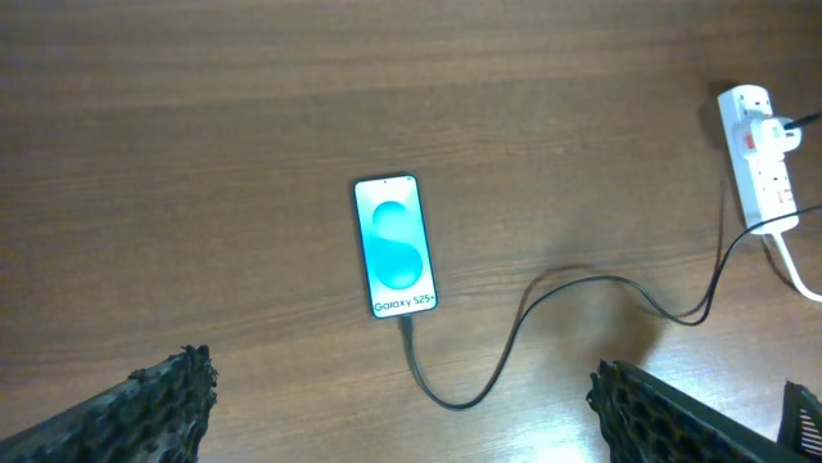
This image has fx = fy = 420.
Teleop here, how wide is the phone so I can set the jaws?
The true width of the phone is 7.6 cm.
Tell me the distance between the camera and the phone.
In this image, the depth of the phone is roughly 48.6 cm.
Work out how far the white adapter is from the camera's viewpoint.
The white adapter is at a depth of 53.4 cm.
